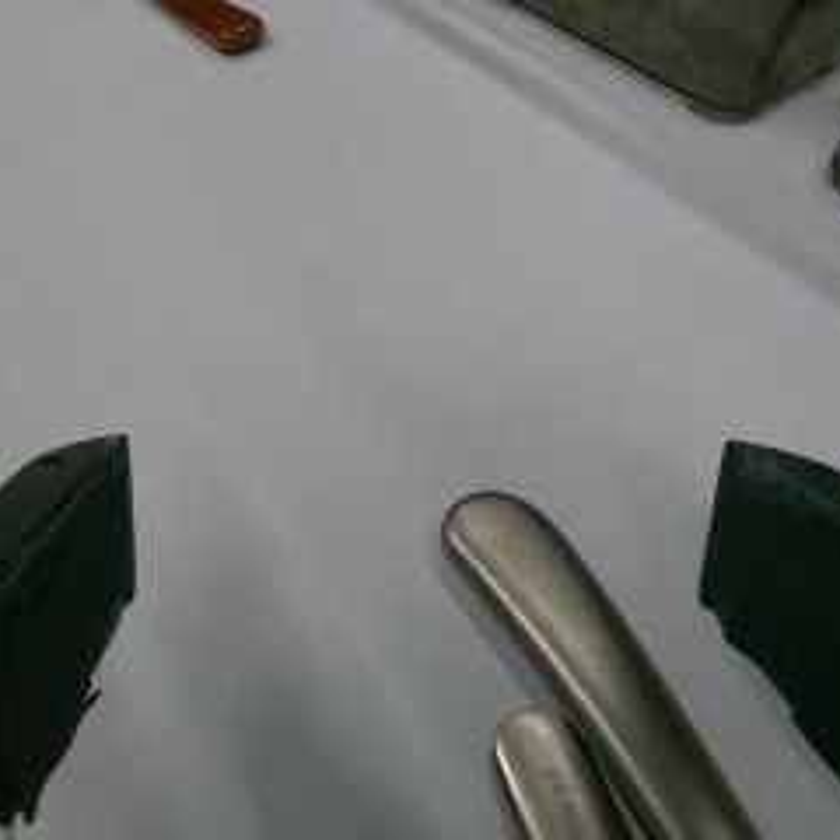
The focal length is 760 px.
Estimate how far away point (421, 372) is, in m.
0.15
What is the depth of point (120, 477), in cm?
8.5
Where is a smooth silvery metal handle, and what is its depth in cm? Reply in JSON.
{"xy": [509, 551], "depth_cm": 12.4}
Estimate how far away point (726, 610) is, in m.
0.10
